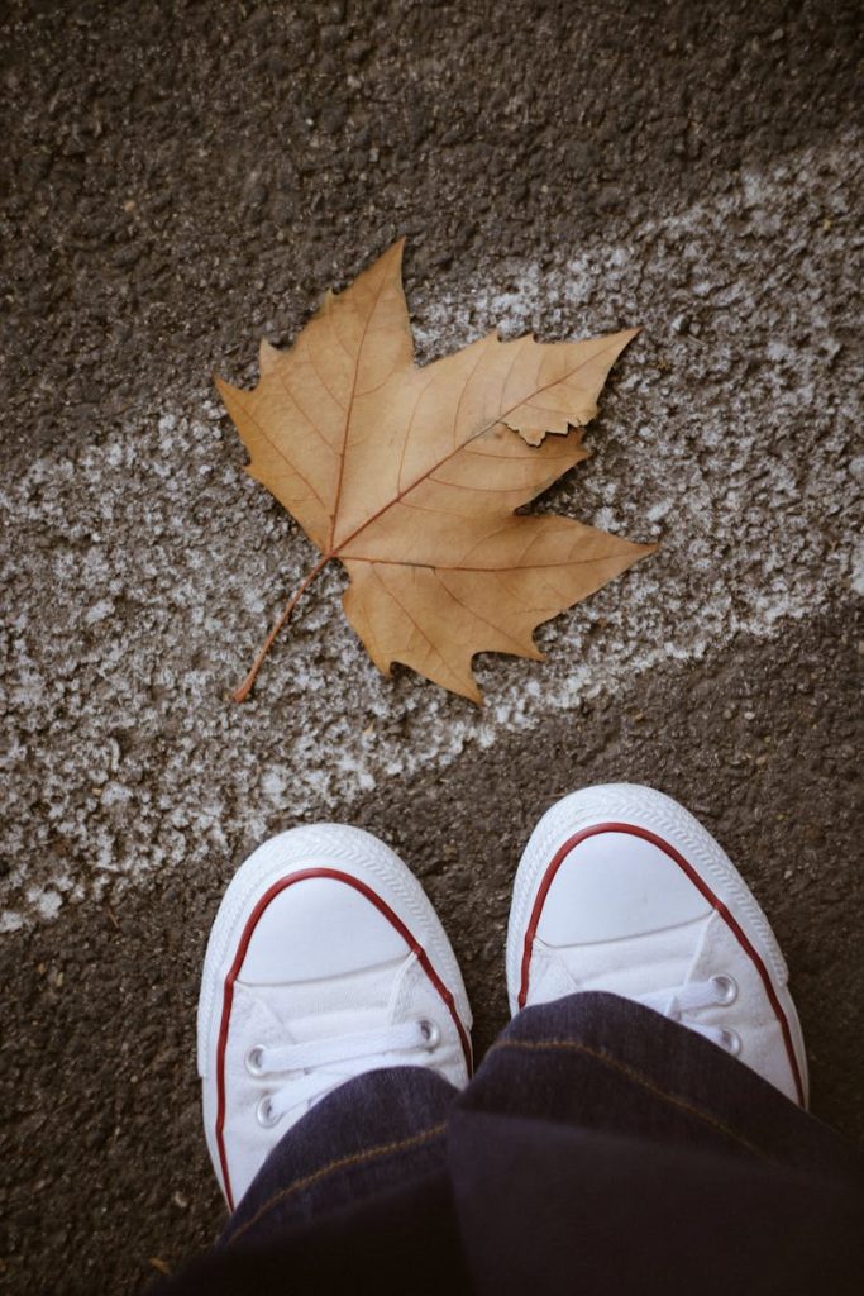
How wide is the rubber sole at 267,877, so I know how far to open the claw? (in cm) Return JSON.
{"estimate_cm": 9.9}
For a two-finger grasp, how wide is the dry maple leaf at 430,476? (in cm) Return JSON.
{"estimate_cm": 18.3}
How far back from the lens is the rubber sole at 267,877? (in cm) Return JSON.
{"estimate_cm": 36.9}
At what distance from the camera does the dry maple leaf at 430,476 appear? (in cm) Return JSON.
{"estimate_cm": 34.1}
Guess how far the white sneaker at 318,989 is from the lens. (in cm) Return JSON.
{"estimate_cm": 37.7}
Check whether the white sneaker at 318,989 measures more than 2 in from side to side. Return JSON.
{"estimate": true}
